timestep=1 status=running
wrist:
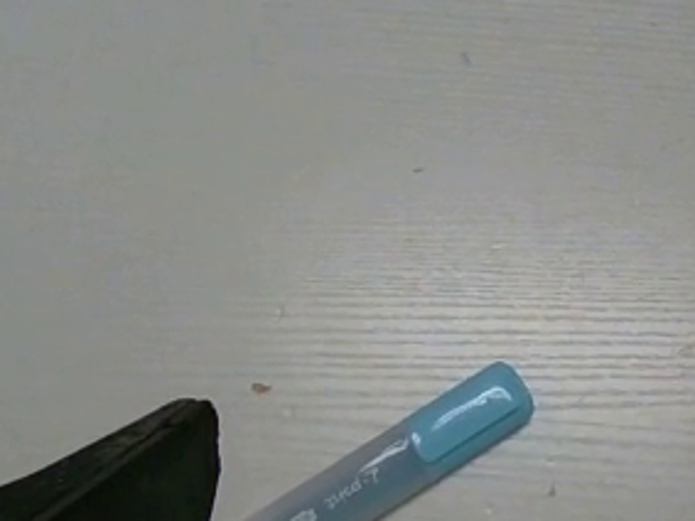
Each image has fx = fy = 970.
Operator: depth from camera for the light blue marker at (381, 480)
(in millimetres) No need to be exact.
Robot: 329
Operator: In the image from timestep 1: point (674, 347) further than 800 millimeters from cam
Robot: no
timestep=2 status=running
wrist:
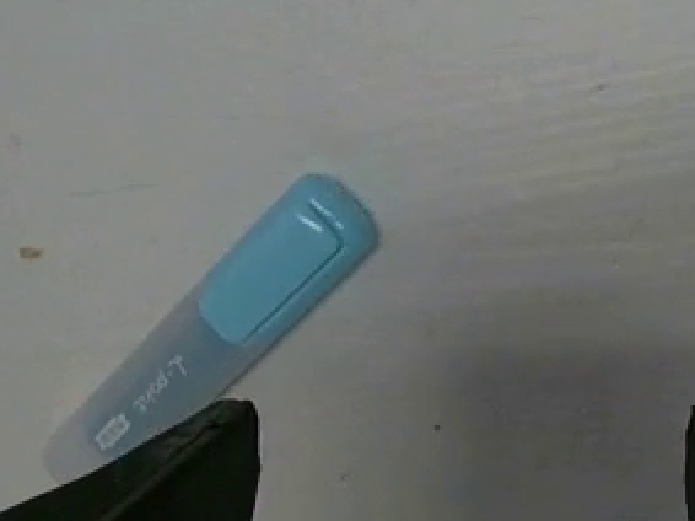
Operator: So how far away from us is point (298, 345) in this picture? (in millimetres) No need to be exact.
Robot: 260
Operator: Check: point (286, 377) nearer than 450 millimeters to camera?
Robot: yes
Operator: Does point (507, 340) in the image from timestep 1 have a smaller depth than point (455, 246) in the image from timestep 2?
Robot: no
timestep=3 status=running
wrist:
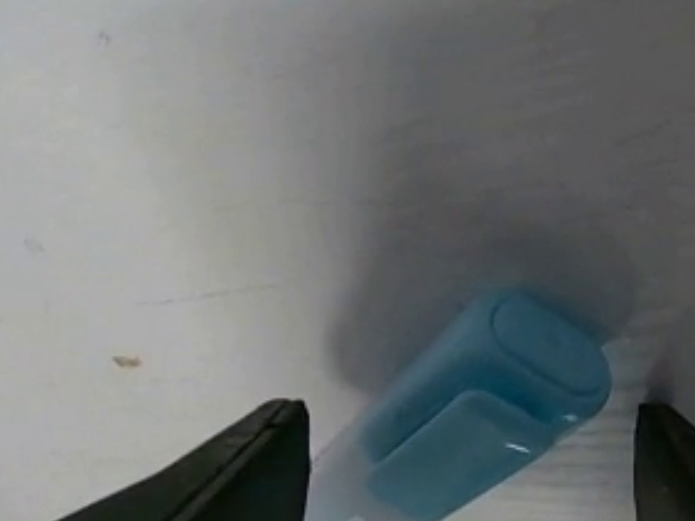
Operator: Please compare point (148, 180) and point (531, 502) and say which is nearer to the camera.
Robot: point (148, 180)
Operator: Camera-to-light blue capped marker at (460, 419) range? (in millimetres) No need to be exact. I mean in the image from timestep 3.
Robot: 134
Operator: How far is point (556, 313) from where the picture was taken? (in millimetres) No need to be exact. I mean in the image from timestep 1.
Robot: 354
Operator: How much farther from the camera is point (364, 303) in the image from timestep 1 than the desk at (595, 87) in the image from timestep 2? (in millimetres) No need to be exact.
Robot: 143
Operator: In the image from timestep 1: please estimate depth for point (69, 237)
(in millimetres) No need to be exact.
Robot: 381
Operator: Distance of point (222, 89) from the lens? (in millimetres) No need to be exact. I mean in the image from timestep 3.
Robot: 128
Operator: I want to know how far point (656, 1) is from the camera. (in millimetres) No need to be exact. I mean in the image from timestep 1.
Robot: 391
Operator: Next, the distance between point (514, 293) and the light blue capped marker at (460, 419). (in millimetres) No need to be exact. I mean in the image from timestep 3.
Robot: 19
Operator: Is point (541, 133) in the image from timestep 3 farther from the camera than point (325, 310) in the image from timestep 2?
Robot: no
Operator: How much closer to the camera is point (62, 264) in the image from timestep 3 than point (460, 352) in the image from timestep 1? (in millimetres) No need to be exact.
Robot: 180
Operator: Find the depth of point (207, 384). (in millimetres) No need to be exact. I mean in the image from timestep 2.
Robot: 258
